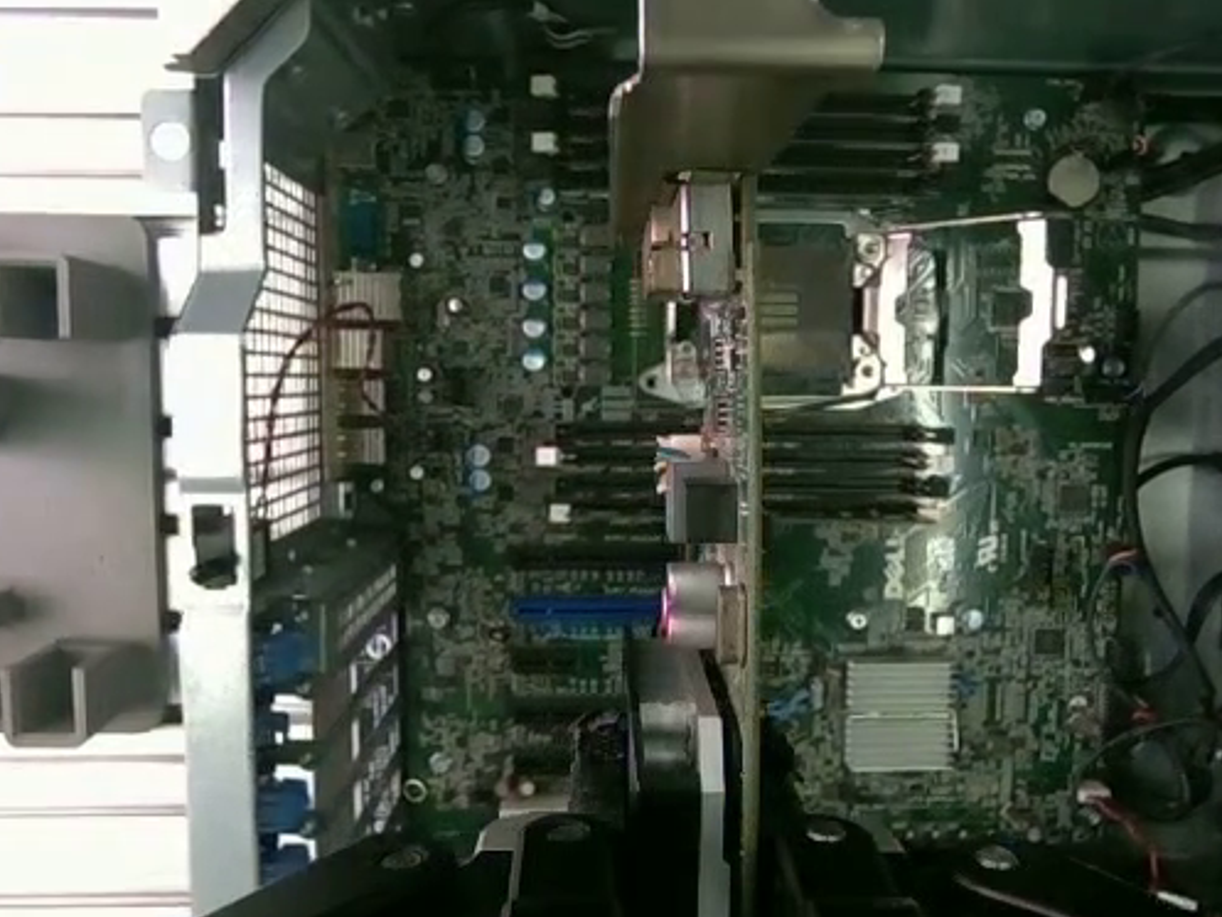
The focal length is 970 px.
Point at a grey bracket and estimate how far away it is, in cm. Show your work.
Pixel: (77, 689)
Edges: (3, 693), (163, 693)
Size in the image = 163 - 3 = 160 px
Actual size: about 5.8 cm
Distance from the camera = focal length * actual size / size in the image = 970 * 5.8 / 160 = 35.2 cm
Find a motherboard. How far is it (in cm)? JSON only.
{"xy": [923, 340], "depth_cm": 37.1}
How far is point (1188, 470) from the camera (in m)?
0.395
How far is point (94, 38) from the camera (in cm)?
37.4
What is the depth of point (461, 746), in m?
0.384
